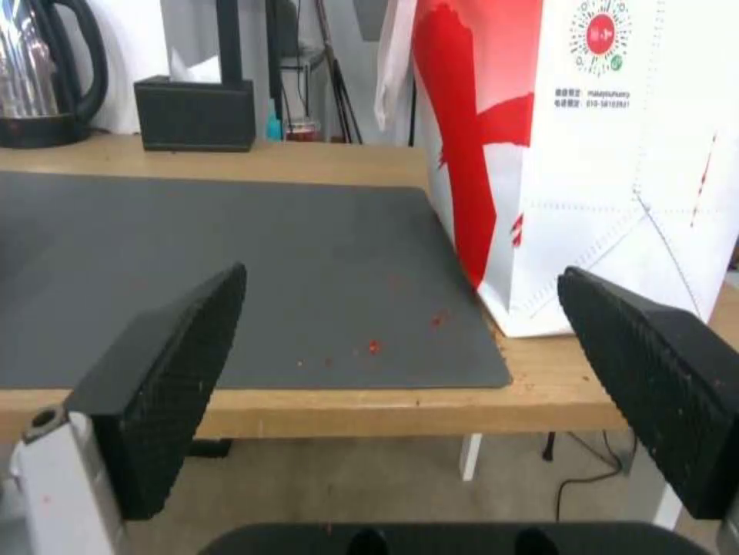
### Estimate how far from the lens the surface at 309,472 is. [inches] Just the number.
46.6

### Estimate how far from the lens the surface at 227,206 is. [inches] Just the number.
21.2

### Estimate how far from the lens the surface at 269,450 is. [inches] Just the number.
48.1

### Estimate how far from the lens the surface at 319,52 is. [inches] Just the number.
93.3

